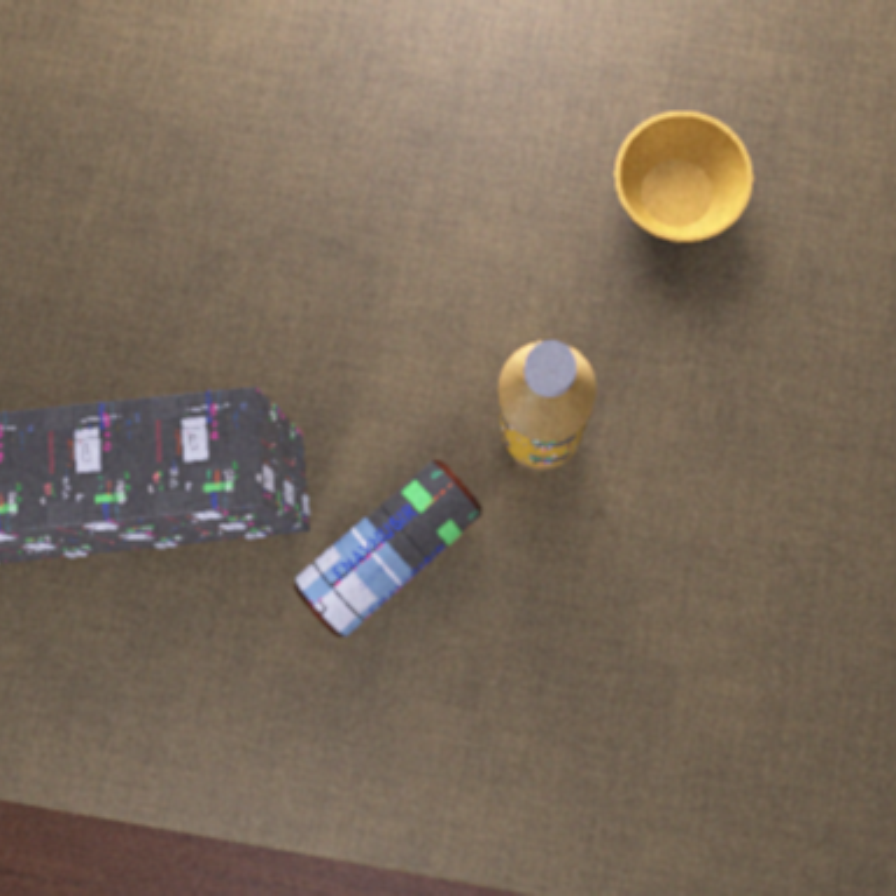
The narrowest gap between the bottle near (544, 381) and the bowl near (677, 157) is 13cm.
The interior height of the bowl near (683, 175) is 3cm.
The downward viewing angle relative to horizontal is 79 deg.
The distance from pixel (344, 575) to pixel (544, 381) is 21cm.
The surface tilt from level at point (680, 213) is 2 deg.
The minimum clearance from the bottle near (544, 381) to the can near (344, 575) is 4cm.
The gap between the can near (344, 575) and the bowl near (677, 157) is 22cm.
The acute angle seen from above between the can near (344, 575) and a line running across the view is 41 deg.
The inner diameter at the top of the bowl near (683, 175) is 9cm.
